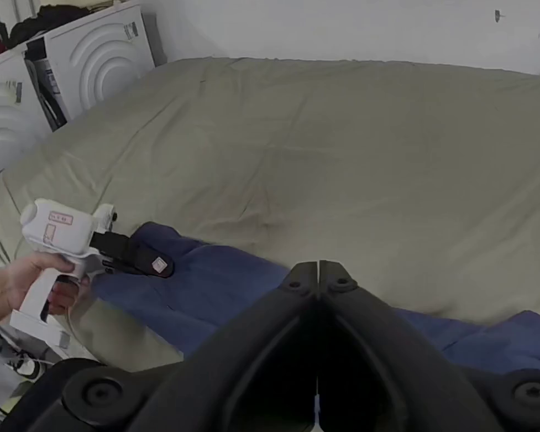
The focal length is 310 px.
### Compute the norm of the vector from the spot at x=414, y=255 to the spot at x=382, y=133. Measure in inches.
12.8 inches.

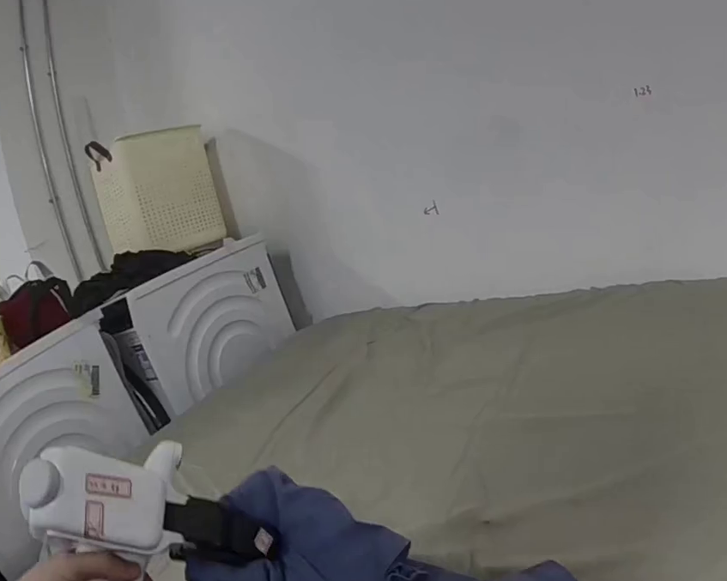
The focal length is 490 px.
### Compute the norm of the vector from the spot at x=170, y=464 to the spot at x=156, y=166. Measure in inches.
58.6 inches.

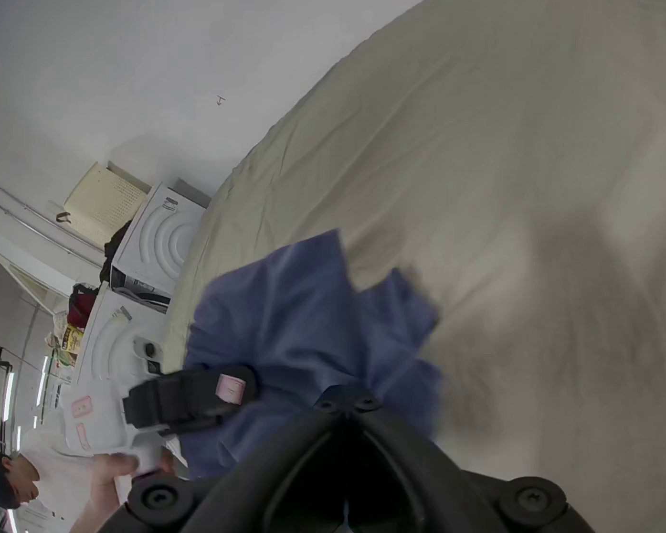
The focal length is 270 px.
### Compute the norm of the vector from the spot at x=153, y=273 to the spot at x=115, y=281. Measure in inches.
8.3 inches.

